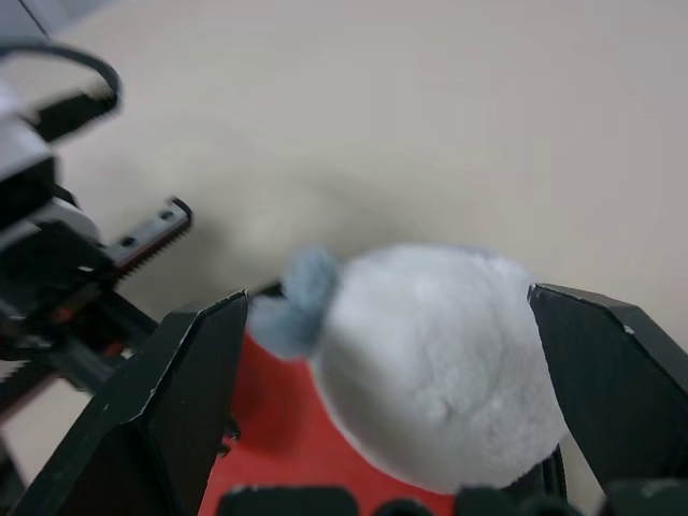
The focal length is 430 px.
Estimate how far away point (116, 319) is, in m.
0.157
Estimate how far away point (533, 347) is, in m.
0.106
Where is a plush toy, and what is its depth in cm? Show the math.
Pixel: (416, 338)
Endpoints: (403, 246), (410, 483)
Size in pixels = sqrt((410 - 403)^2 + (483 - 246)^2) = 237 px
Actual size: about 6.1 cm
Distance from the camera = focal length * actual size / size in pixels = 430 * 6.1 / 237 = 11.1 cm
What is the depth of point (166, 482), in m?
0.062
